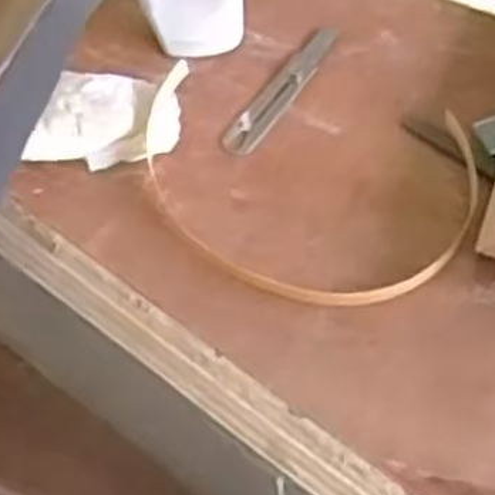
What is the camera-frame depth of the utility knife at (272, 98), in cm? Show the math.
Edges: (333, 30), (229, 151)
Real size across the line of sight ≈ 15.1 cm
Size in pixels = √((333 - 229)² + (151 - 30)²) = 160 px
Focal length ≈ 960 px
Distance = focal length × real size / size in pixels = 960 × 15.1 / 160 = 90.6 cm
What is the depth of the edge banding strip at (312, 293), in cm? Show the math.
Edges: (145, 159), (476, 222)
Real size across the line of sight ≈ 28.5 cm
Size in pixels = √((476 - 145)² + (222 - 159)²) = 337 px
Distance = focal length × real size / size in pixels = 960 × 28.5 / 337 = 81.2 cm
